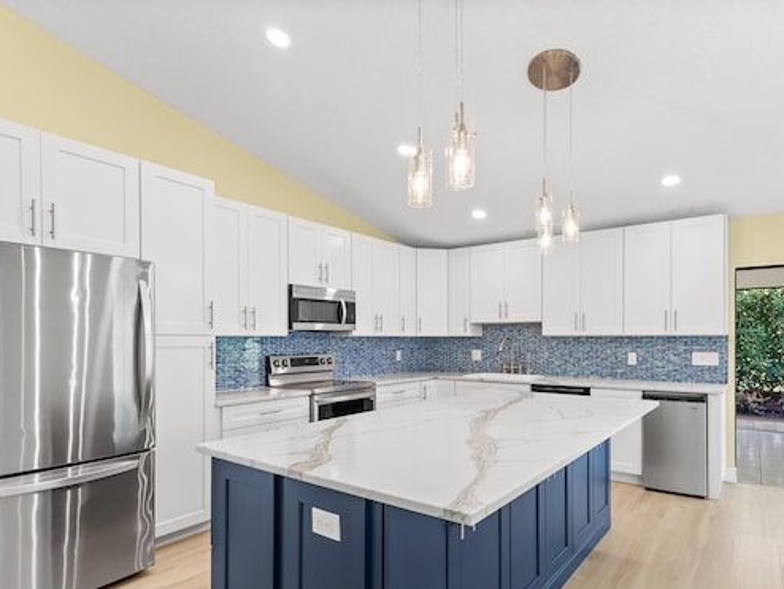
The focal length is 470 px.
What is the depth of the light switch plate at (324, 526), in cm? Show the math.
Opposite edges: (312, 507), (340, 541)
Actual span ≈ 13.8 cm
Span in pixels = √((340 − 312)² + (541 − 507)²) = 44 px
Depth = focal length × actual span ÷ span in pixels = 470 × 13.8 ÷ 44 = 147.4 cm
